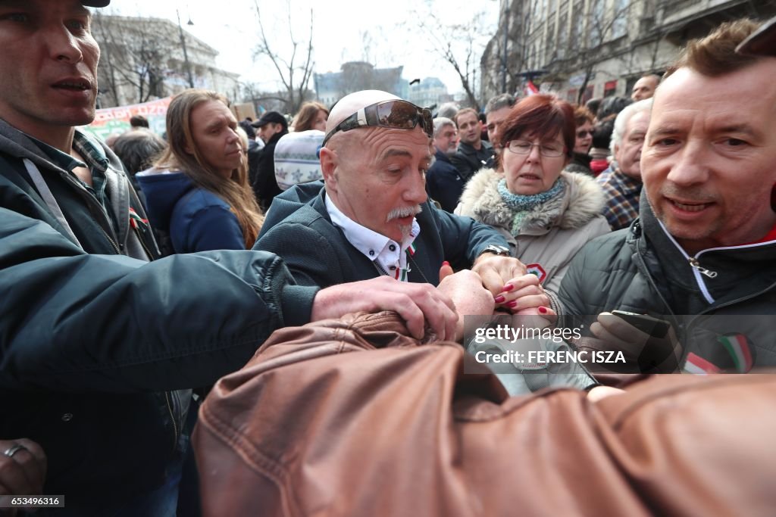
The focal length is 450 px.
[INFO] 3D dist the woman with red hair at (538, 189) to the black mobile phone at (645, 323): 19.1 inches.
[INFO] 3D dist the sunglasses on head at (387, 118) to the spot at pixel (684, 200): 17.6 inches.
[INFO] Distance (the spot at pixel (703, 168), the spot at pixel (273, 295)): 23.4 inches.
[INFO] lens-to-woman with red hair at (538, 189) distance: 39.9 inches.
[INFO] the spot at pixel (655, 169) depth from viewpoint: 26.7 inches.
